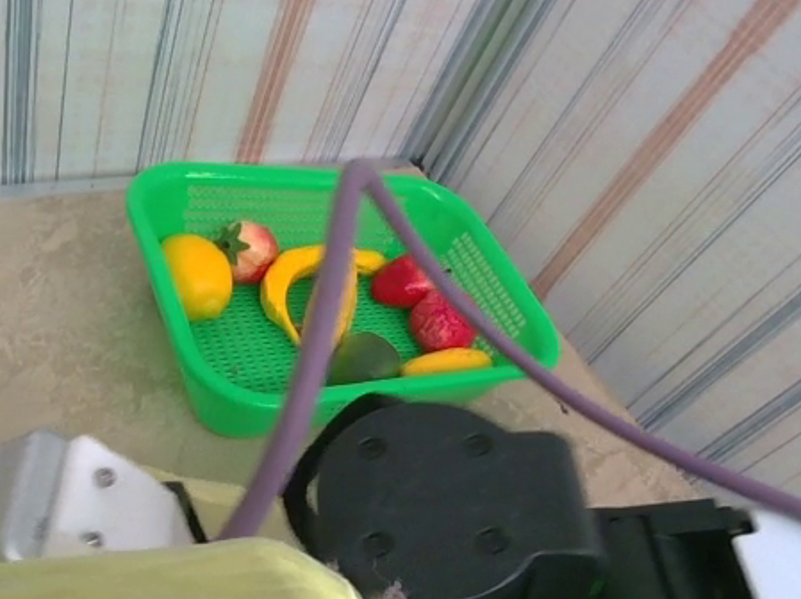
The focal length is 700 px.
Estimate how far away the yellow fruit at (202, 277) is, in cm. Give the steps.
Physical size ≈ 7.3 cm
Edges: (188, 236), (216, 315)
Size in pixels = √((216 - 188)² + (315 - 236)²) = 84 px
Distance = focal length × physical size / size in pixels = 700 × 7.3 / 84 = 60.8 cm
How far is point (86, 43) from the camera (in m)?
0.609
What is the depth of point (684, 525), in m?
0.228
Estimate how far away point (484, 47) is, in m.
0.878
